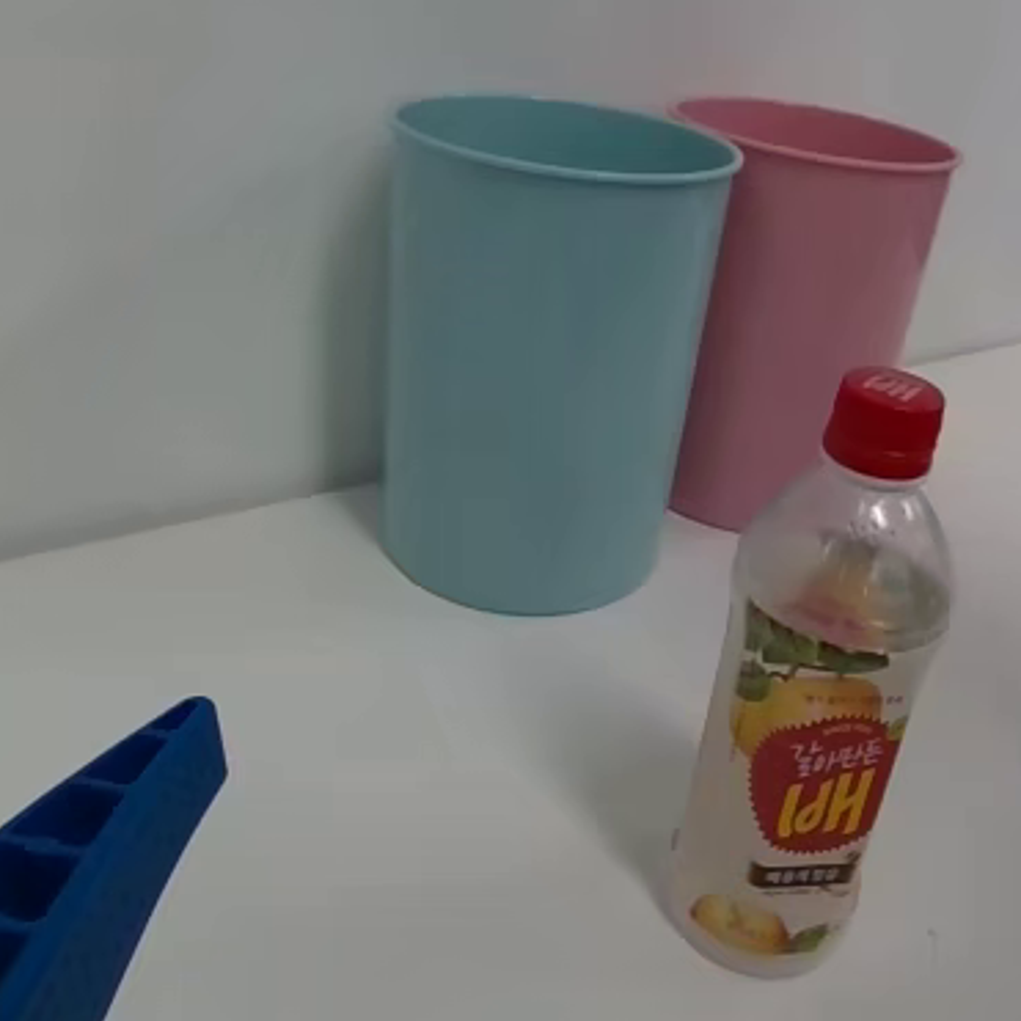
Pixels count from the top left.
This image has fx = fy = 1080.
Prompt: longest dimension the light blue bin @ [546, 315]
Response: Around 26.5 cm long.

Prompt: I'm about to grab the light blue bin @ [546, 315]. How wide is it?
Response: Around 14.4 cm across.

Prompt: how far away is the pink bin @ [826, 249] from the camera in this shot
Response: I'd estimate 55.2 cm.

